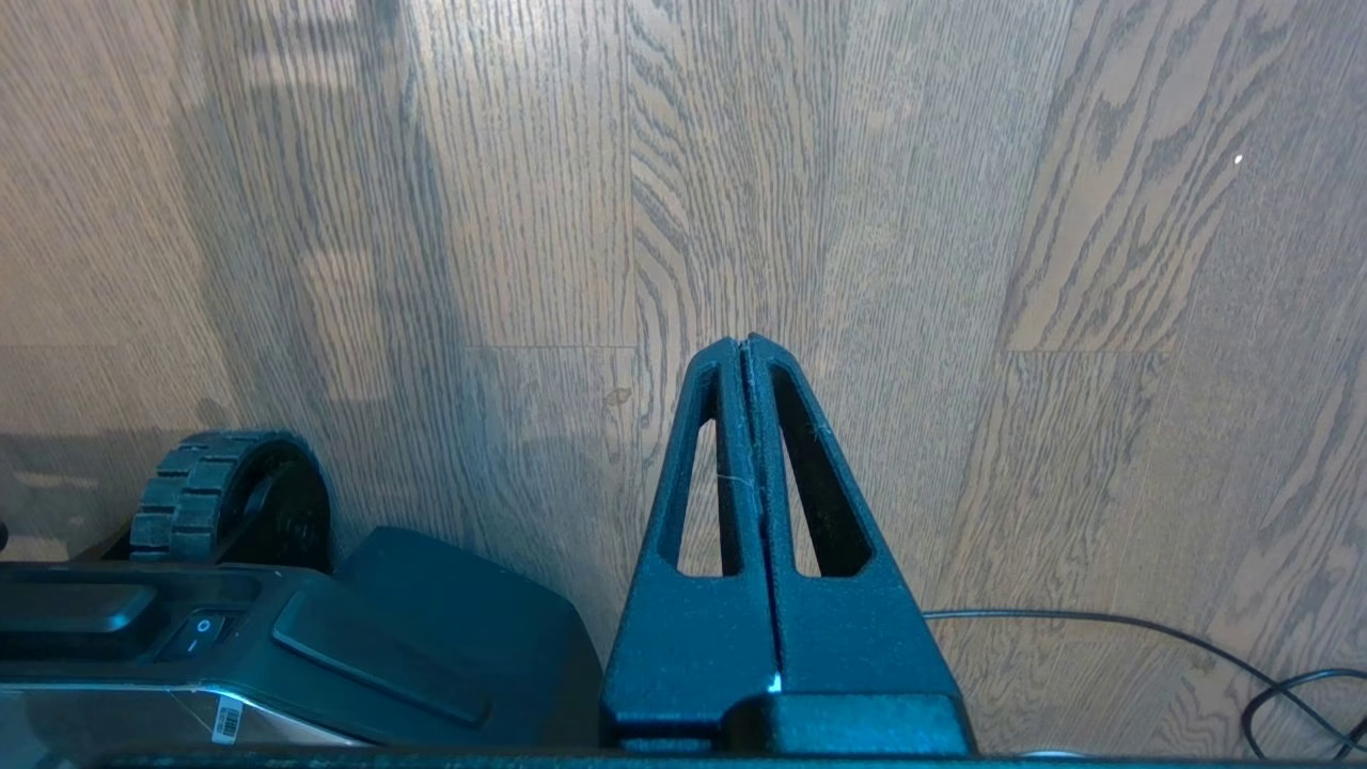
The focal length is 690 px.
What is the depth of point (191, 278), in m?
0.468
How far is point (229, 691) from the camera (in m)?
0.302
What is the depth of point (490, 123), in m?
0.417
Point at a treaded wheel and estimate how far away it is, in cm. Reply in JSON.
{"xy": [201, 500], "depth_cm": 42.1}
